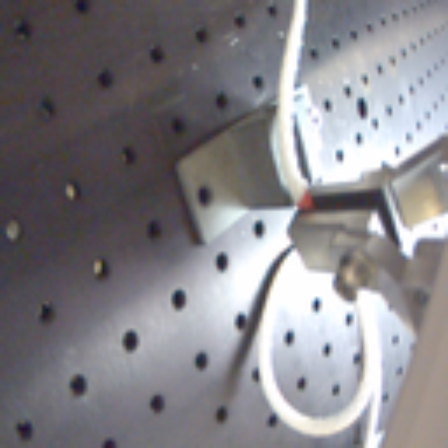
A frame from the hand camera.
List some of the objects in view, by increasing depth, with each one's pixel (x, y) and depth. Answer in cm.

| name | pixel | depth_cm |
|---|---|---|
| perforated metal panel | [117, 327] | 13.3 |
| metal bracket | [232, 173] | 16.0 |

